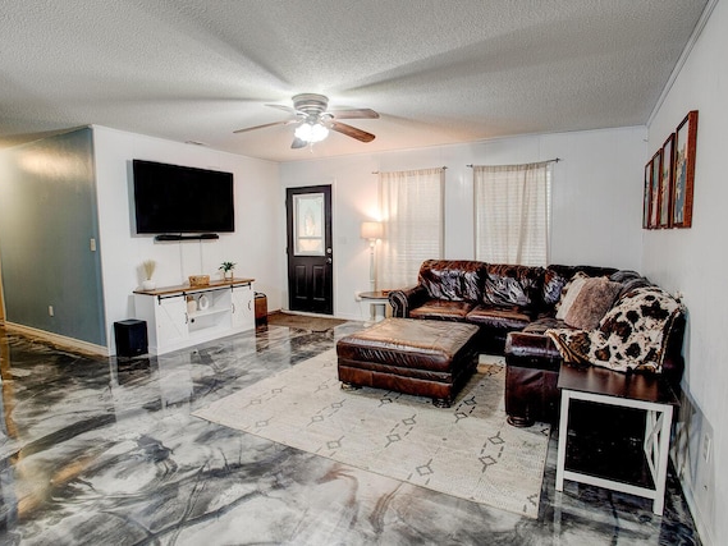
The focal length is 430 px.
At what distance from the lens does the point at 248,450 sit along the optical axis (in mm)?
2670

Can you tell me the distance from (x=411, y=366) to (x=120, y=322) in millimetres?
3317

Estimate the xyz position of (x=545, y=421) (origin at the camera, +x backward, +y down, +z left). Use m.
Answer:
(-2.93, 1.03, -1.26)

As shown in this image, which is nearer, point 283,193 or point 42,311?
point 42,311

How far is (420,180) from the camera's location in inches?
227

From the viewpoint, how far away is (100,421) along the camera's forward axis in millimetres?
3119

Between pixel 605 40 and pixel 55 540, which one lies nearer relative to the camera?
pixel 55 540

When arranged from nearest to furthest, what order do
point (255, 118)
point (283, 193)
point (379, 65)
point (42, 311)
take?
point (379, 65), point (255, 118), point (42, 311), point (283, 193)

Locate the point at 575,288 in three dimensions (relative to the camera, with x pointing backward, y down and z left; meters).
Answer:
(-4.07, 0.15, -2.04)

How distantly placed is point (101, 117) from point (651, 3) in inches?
177

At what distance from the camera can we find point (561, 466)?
86.7 inches

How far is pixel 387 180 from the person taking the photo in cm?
600

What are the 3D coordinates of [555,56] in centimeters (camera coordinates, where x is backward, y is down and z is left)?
(-274, -140, -125)

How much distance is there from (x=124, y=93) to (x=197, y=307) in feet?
8.88

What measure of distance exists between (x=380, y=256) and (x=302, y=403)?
3129 mm

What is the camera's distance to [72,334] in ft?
16.9

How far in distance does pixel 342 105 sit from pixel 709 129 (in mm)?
2643

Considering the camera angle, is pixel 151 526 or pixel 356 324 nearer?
pixel 151 526

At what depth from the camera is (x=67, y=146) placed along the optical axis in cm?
486

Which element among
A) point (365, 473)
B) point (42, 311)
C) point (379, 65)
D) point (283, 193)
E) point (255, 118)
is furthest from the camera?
point (283, 193)

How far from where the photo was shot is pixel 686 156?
7.78 feet

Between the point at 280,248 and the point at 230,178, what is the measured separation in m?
1.51

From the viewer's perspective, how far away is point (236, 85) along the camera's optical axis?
3.24 m
